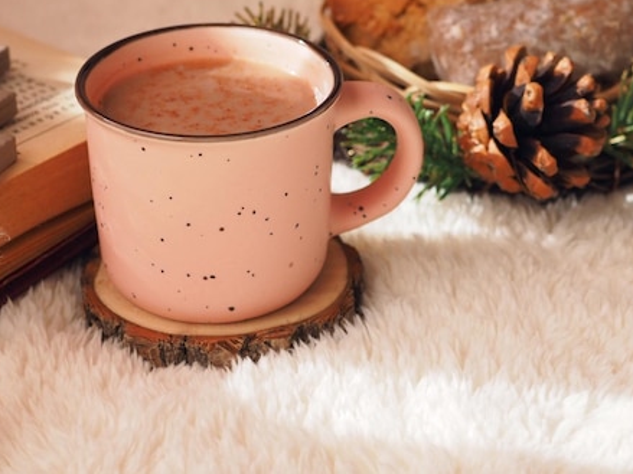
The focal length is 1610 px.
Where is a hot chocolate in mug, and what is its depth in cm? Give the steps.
Location: (227, 164)
Edges: (94, 199), (417, 121)
Apparent size = √((417 - 94)² + (199 - 121)²) = 332 px
True size ≈ 11.2 cm
Depth = focal length · true size / apparent size = 1610 · 11.2 / 332 = 54.3 cm
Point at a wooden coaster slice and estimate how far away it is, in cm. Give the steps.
Location: (229, 336)
Edges: (94, 324), (359, 304)
Apparent size = √((359 - 94)² + (324 - 304)²) = 266 px
True size ≈ 9.2 cm
Depth = focal length · true size / apparent size = 1610 · 9.2 / 266 = 55.7 cm
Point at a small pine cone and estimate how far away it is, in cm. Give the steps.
Location: (532, 124)
Edges: (462, 110), (604, 140)
Apparent size = √((604 - 462)² + (140 - 110)²) = 145 px
True size ≈ 5.4 cm
Depth = focal length · true size / apparent size = 1610 · 5.4 / 145 = 60.0 cm
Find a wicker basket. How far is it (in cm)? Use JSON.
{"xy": [459, 91], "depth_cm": 62.5}
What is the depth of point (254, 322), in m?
0.554
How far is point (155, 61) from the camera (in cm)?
57.7
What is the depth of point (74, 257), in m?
0.598
